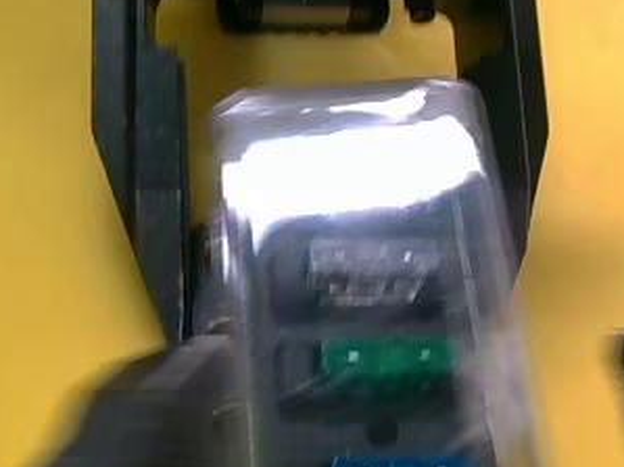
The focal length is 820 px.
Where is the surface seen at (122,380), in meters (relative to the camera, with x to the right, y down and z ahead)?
(-0.023, 0.018, 0.099)

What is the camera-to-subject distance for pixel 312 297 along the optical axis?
4.83 inches

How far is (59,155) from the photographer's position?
0.509ft

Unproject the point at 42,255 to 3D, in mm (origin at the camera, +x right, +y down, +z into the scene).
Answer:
(-46, 4, 144)

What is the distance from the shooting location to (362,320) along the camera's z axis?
12.2 centimetres

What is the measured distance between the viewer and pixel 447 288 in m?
0.127

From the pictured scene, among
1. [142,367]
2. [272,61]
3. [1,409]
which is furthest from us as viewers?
[272,61]

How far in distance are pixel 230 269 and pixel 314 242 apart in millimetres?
13

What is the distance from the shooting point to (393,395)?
118mm

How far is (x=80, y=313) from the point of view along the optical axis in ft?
0.458

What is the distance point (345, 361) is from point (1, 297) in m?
0.061

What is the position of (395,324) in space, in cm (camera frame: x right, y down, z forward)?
(1.3, 1.4, 12.2)

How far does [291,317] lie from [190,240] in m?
0.029

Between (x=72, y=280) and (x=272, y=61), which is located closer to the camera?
(x=72, y=280)

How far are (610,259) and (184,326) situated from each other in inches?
3.60

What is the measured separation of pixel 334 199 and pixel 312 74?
2.25 inches

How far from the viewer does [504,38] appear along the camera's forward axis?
152 mm

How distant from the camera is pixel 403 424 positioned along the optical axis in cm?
11.6

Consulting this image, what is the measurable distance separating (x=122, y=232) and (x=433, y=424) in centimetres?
6.7

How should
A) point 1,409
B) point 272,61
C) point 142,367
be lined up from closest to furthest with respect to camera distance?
1. point 142,367
2. point 1,409
3. point 272,61

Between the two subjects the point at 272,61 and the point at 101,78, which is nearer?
the point at 101,78

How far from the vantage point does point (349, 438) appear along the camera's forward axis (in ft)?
0.373

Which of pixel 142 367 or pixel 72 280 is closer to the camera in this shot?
pixel 142 367
